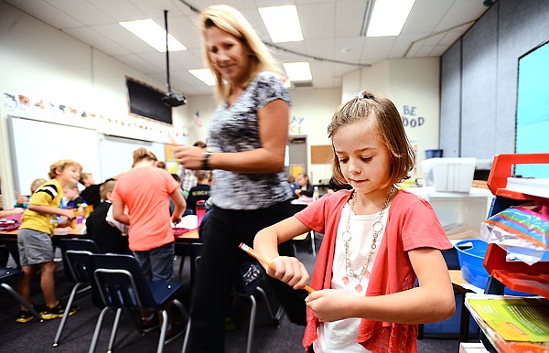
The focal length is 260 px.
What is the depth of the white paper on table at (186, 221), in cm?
272.5
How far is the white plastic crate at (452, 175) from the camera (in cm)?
165.8
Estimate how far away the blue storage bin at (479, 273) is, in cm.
115.7
